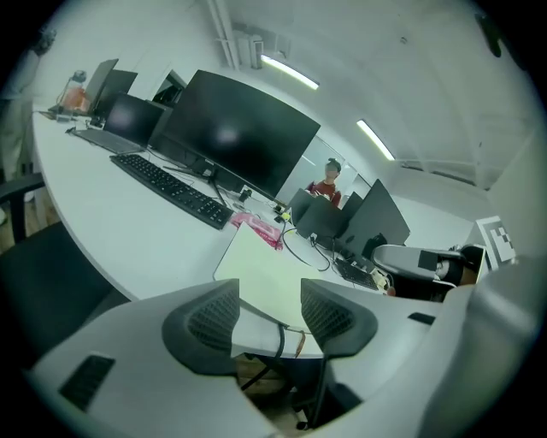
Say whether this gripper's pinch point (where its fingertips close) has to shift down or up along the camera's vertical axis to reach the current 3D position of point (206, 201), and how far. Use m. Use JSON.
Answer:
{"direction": "up", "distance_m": 0.097}

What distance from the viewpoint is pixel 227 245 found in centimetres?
28.1

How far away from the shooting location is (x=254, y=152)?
483 mm

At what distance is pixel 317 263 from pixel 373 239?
16.94 inches

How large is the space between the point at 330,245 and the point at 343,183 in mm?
3456

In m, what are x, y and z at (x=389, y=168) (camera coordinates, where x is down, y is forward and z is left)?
(-1.617, 3.426, -3.969)

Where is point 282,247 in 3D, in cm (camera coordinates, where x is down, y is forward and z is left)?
(10.8, 43.4, -3.1)

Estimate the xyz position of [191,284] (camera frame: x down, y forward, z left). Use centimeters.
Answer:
(9.7, 15.3, 11.6)

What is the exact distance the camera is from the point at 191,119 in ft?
1.430

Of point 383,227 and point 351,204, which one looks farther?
point 351,204

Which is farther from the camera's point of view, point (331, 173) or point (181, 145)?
point (331, 173)

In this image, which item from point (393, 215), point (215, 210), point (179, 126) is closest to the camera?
point (215, 210)

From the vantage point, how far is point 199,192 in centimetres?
38.0

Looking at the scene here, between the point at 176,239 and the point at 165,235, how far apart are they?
0.069ft

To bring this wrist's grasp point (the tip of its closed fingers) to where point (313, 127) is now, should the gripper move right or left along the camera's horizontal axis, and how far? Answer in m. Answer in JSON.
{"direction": "right", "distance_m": 0.150}

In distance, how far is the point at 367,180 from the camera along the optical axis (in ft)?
11.580

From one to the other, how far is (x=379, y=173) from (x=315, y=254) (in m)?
4.652

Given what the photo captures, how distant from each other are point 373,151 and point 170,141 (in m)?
4.856

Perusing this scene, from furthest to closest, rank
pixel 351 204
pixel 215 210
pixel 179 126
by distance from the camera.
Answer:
1. pixel 351 204
2. pixel 179 126
3. pixel 215 210

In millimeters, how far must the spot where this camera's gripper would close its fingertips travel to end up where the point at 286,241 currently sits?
431

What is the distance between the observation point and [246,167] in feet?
1.642

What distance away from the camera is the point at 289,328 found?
0.557ft

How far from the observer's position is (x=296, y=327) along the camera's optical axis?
177mm

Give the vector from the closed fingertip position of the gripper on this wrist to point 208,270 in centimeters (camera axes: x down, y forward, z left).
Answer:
(3.7, 8.3, 11.5)

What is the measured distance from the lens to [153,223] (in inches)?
7.53

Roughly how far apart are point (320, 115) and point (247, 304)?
4111 mm

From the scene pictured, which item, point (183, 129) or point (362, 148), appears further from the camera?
point (362, 148)
